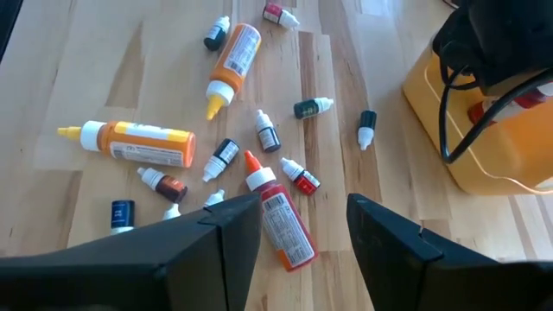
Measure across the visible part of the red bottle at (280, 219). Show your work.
Physical span ≈ 12.0 cm
Opposite edges: (248, 151), (303, 265)
Span in pixels = sqrt((303 - 248)^2 + (265 - 151)^2) = 127 px
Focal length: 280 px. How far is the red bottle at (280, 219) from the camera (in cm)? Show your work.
Depth = focal length * physical span / span in pixels = 280 * 12.0 / 127 = 26.5 cm
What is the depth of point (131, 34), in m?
0.322
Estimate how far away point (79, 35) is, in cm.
30.8
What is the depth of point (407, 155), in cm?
34.7
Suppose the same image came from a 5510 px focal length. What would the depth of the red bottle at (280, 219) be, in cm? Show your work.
Depth = focal length * physical span / span in pixels = 5510 * 12.0 / 127 = 520.6 cm
